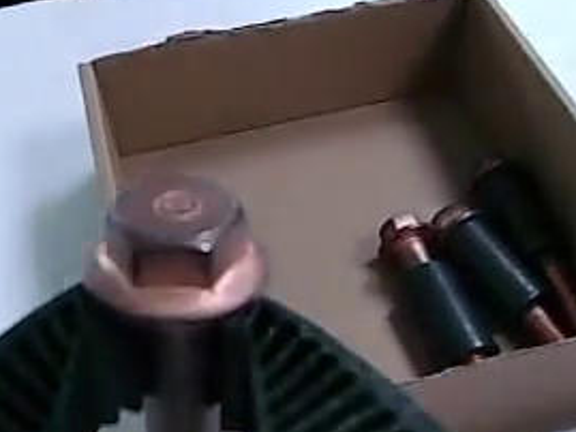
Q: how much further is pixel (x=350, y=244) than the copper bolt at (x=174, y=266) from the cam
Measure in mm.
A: 231
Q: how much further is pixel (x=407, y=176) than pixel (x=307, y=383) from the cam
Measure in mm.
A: 262
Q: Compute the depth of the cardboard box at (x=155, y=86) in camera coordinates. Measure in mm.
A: 362
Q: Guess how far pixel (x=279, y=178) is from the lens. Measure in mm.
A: 372
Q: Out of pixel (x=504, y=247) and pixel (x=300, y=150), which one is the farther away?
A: pixel (x=300, y=150)
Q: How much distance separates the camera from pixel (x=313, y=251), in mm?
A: 347
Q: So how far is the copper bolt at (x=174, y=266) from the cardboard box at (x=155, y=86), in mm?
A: 254
